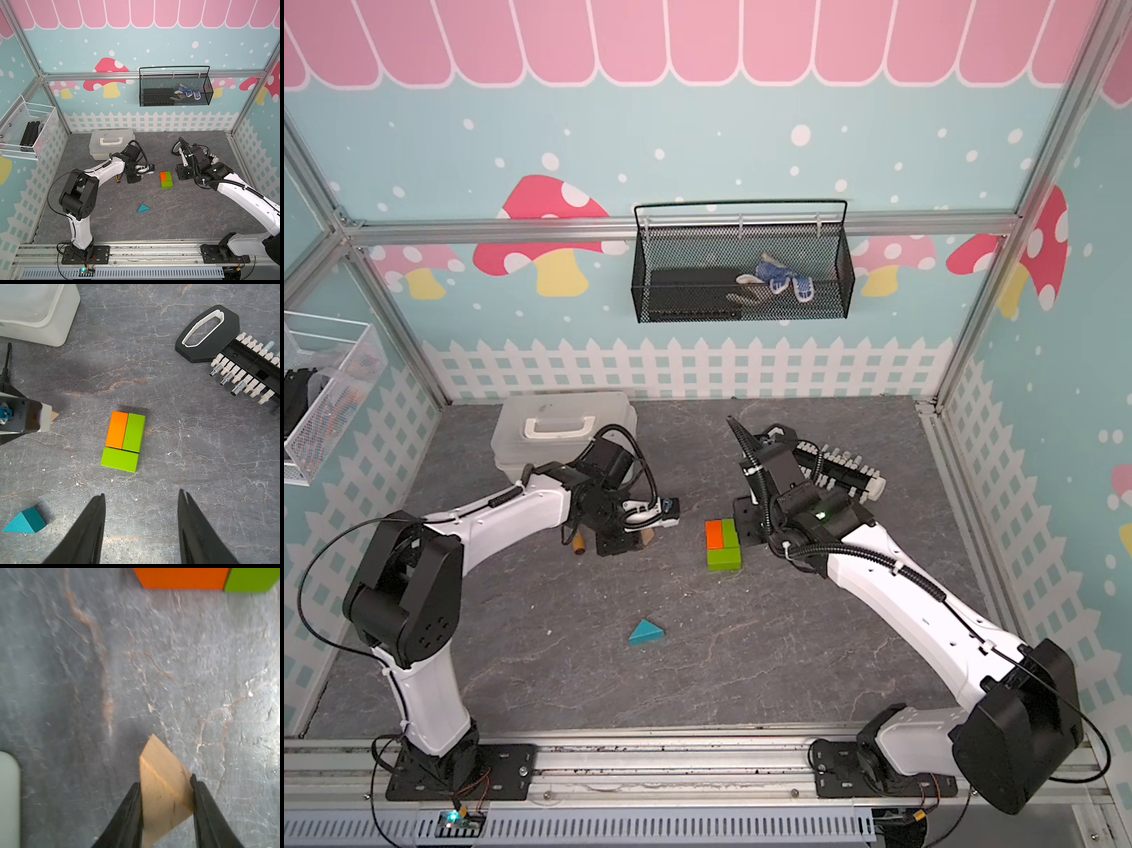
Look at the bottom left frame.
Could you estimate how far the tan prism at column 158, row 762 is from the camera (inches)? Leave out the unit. 3.5
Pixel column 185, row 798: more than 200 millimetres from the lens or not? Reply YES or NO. NO
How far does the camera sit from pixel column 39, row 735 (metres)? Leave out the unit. 0.177
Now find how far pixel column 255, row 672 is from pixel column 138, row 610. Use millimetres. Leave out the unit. 101
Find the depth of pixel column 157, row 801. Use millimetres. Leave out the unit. 80
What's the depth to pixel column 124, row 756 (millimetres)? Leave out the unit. 150
